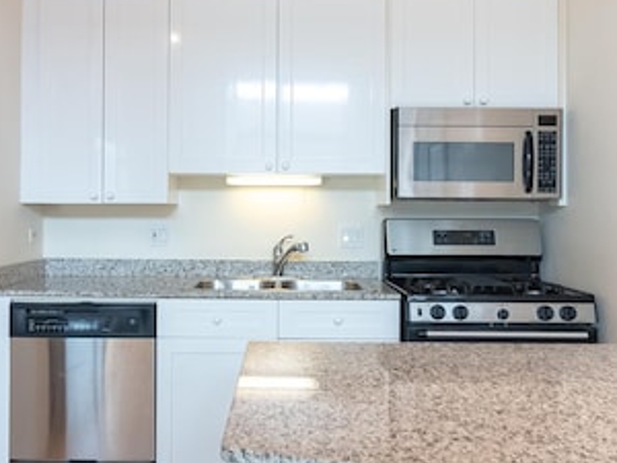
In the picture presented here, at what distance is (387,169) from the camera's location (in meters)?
3.02

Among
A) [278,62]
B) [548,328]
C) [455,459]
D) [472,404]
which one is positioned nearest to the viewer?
[455,459]

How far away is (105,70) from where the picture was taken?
9.82 feet

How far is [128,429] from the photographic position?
8.73 ft

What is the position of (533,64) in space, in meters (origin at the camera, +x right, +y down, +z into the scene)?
(1.04, -0.77, 3.01)

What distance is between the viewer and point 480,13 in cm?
302

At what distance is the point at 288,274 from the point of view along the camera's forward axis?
336 cm

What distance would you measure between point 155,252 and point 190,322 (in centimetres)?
80

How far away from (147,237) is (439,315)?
1.65m

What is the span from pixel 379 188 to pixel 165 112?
114 centimetres

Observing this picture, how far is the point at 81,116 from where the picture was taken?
3.01 metres

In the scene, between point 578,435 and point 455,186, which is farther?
point 455,186

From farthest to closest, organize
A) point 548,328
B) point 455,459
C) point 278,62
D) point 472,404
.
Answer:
point 278,62
point 548,328
point 472,404
point 455,459

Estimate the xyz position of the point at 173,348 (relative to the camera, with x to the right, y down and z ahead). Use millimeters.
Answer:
(-587, 509, 2689)

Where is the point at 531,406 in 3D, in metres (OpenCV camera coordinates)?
(0.38, 0.30, 1.08)

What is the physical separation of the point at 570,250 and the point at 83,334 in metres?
2.20

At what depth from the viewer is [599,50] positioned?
8.65 ft

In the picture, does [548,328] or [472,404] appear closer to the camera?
[472,404]

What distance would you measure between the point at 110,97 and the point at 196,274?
1.01 meters

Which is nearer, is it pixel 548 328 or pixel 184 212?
pixel 548 328

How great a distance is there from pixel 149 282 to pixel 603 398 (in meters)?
2.38

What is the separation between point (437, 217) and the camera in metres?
3.31

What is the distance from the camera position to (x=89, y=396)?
8.70ft
